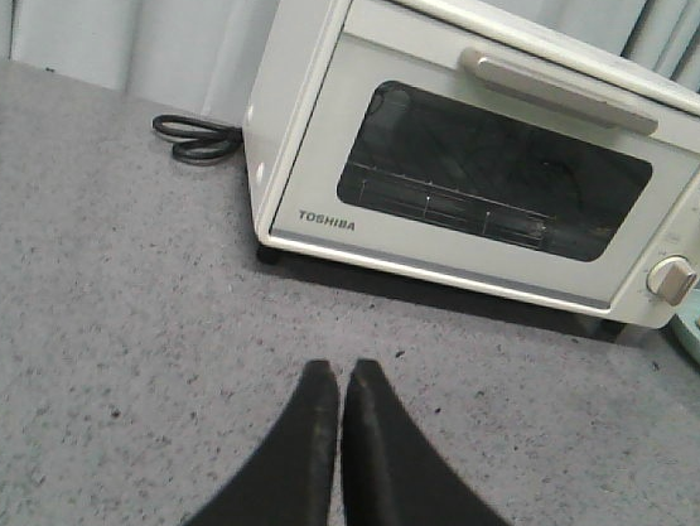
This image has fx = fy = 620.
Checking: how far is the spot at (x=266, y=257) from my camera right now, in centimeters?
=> 44.0
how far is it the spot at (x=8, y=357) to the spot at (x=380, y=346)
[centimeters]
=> 21.5
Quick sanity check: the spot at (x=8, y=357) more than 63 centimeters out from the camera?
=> No
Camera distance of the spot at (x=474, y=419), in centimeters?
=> 38.7
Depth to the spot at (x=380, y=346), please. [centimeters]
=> 41.3
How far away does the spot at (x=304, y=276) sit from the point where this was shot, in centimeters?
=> 45.1
